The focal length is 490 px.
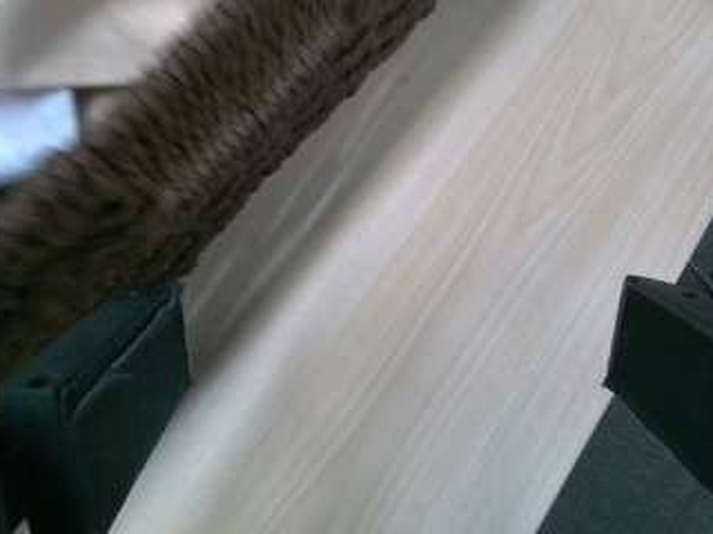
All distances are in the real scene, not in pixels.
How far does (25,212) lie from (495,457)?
180mm

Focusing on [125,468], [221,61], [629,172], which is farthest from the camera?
[629,172]

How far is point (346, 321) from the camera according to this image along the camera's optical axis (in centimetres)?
19.3

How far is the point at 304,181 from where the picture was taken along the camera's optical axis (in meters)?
0.200

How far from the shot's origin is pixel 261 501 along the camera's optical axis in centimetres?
17.8

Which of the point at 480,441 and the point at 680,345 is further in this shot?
the point at 480,441

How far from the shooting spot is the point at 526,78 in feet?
0.726

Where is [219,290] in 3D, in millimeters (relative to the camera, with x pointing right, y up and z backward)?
(-53, -9, -188)

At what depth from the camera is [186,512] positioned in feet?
0.571

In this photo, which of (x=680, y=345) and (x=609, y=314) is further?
(x=609, y=314)

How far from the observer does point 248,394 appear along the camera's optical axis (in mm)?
184

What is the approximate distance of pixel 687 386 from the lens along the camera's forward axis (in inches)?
3.03

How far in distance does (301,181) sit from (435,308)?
0.248 feet

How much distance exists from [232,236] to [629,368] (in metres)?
0.146

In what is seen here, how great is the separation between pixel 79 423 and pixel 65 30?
6.36 inches

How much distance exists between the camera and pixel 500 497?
191 mm

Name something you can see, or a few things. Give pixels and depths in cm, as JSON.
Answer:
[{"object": "basket wall", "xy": [157, 167], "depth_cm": 9.5}]

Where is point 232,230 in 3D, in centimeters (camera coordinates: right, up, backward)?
(-4.9, 1.5, -19.3)
